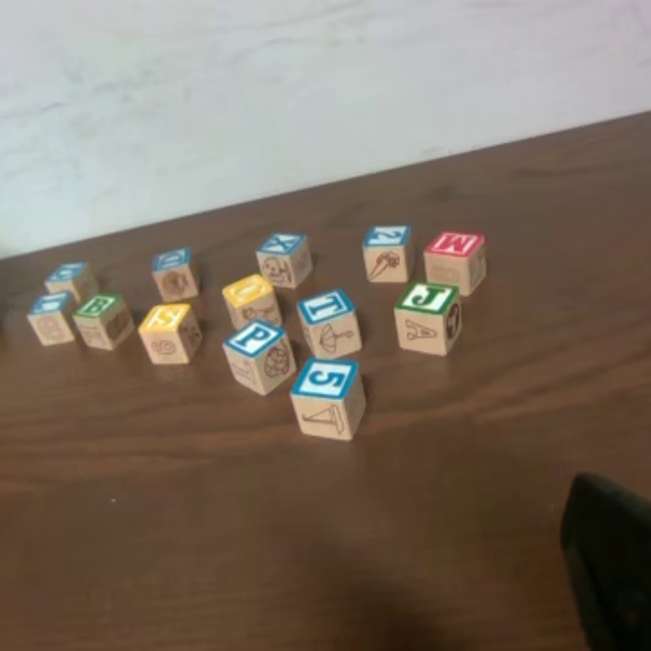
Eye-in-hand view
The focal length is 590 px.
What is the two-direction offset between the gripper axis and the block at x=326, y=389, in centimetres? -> It's 3.6 cm right and 8.6 cm down in the gripper's frame.
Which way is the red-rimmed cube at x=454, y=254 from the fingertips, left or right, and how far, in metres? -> Close to 0.126 m right.
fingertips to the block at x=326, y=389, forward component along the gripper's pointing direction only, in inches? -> 7.5 in or so.
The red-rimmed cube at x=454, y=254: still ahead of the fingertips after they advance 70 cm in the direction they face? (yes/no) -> No.
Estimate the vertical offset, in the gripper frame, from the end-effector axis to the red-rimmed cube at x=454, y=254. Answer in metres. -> It's 0.045 m down.
